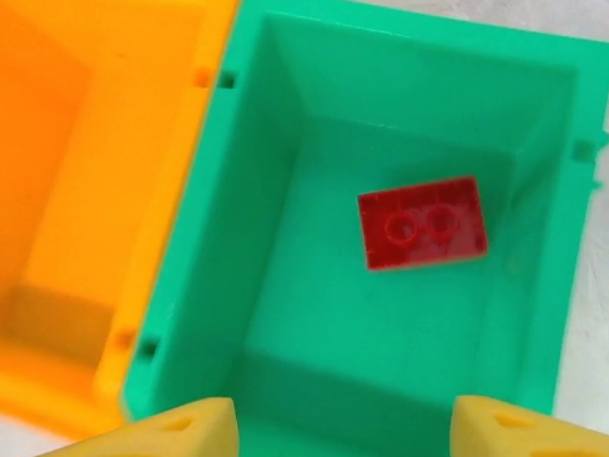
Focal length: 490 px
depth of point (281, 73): 7.4 inches
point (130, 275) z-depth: 6.3 inches
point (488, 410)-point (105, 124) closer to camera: point (488, 410)
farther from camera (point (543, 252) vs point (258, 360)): point (258, 360)
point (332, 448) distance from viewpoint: 7.9 inches
